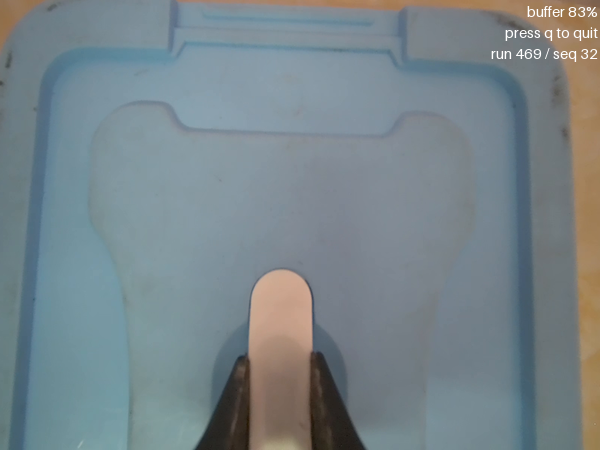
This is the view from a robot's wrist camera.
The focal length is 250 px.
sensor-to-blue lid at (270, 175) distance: 10.4 cm
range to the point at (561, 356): 11.0 cm
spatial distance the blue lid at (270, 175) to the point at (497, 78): 11.0 cm
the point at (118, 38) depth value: 10.0 cm
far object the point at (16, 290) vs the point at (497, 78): the point at (497, 78)
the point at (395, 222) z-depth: 10.7 cm
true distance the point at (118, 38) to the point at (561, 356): 21.9 cm
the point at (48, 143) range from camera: 9.7 cm
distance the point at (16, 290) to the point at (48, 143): 5.7 cm
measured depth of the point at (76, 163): 9.7 cm
